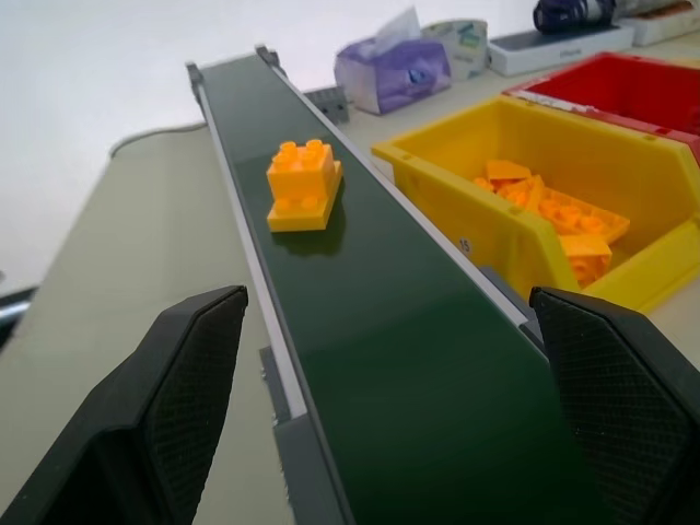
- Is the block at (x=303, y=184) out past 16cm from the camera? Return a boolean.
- true
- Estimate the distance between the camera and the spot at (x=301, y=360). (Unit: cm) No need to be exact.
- 16cm
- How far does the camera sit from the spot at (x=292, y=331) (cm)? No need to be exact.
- 17cm
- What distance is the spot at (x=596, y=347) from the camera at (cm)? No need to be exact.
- 8cm
